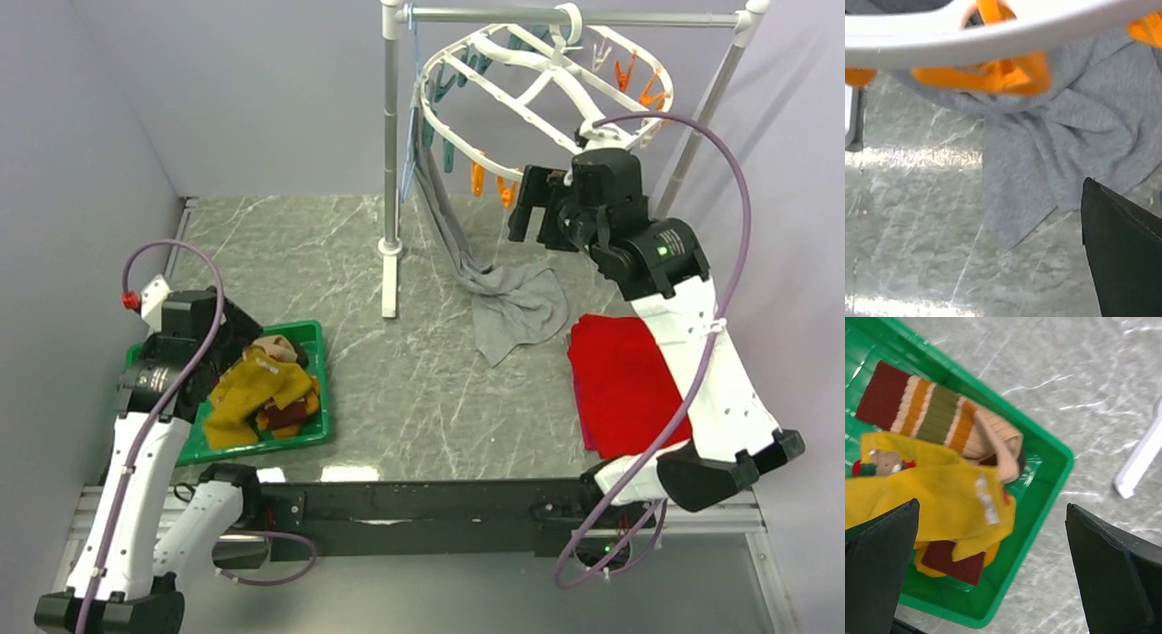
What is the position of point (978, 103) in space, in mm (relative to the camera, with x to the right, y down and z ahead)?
(-26, -57, 450)

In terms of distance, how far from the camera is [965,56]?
88mm

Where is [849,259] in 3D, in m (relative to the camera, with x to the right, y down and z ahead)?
(-0.188, 0.122, 0.534)

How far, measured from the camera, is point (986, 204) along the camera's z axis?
0.503 m

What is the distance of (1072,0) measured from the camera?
0.082 meters

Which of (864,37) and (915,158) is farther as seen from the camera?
(915,158)

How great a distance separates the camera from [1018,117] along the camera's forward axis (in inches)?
19.74

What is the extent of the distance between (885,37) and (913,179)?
0.457m

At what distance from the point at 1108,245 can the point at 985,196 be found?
15.20 inches

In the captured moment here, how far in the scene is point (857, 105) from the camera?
54.7cm

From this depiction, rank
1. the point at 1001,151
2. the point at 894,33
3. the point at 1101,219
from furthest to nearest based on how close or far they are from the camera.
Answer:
the point at 1001,151 > the point at 1101,219 > the point at 894,33

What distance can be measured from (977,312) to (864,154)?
231 millimetres

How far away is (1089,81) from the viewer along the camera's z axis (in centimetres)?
50.4

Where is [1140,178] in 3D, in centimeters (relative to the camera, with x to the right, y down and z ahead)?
(14.5, 2.1, 48.9)

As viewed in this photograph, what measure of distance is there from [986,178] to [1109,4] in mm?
431

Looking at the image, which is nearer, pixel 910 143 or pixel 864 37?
pixel 864 37

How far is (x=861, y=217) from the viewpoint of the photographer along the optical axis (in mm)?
536

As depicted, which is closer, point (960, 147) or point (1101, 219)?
point (1101, 219)

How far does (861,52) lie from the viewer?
0.088 metres

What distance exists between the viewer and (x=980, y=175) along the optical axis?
1.707ft

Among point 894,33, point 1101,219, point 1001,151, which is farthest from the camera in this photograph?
point 1001,151

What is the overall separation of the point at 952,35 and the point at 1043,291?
0.452 meters

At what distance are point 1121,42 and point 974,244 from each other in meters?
0.281
